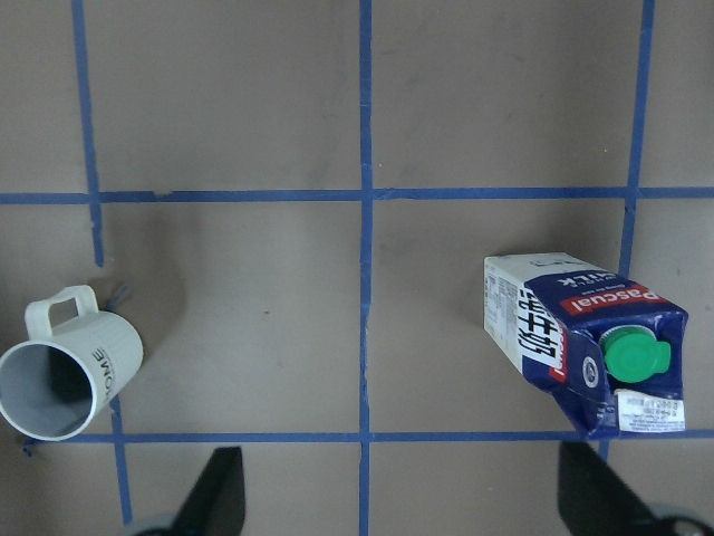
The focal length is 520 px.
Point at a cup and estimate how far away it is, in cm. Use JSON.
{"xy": [65, 373], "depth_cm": 47.5}
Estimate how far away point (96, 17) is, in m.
0.433
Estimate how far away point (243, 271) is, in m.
0.480
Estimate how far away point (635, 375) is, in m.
0.295
